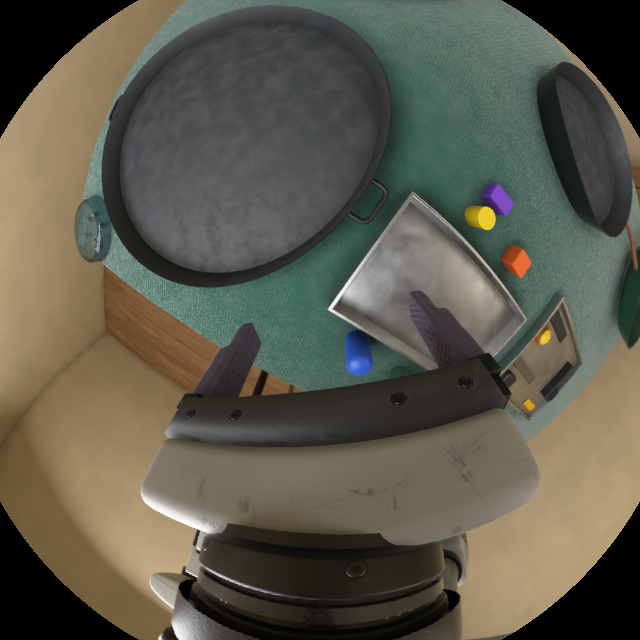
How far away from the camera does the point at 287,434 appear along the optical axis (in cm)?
5.4

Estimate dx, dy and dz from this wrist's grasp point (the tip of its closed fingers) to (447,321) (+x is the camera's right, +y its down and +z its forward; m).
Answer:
(0.057, 0.001, -0.054)

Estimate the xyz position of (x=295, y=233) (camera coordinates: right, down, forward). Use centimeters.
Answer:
(-4.6, -16.2, 39.2)

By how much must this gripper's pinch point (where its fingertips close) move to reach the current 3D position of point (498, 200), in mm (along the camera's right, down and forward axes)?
(332, -227, 128)

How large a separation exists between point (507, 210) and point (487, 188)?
59 millimetres

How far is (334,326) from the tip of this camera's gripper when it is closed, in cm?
33.6

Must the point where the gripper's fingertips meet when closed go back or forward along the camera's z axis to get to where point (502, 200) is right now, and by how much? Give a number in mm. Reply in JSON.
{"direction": "forward", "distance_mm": 126}

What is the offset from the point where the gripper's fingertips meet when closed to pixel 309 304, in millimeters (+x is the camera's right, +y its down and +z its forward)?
(-29, -32, 314)

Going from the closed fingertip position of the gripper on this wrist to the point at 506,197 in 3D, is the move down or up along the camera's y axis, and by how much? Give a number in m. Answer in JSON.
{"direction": "up", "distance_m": 0.237}

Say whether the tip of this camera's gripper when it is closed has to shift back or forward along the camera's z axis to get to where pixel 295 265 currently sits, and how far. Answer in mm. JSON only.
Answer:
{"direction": "forward", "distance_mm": 275}

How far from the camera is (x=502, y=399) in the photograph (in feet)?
0.139

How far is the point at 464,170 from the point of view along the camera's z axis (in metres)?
0.297

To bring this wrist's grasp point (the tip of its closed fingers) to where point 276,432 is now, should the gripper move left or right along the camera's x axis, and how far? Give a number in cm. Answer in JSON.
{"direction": "left", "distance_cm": 1.9}

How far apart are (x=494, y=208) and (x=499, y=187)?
0.049 meters

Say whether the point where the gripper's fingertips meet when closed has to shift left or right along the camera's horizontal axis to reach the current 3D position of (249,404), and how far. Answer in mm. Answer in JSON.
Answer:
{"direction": "left", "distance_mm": 30}

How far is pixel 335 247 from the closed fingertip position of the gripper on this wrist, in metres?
0.288

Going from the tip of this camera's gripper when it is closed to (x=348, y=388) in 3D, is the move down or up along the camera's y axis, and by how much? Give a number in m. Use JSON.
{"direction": "down", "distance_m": 0.021}

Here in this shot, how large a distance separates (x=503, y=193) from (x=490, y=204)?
0.040m

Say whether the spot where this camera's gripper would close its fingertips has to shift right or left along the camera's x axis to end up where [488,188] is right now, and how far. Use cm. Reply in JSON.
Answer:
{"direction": "right", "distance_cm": 32.4}

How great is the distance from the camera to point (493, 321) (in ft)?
1.435
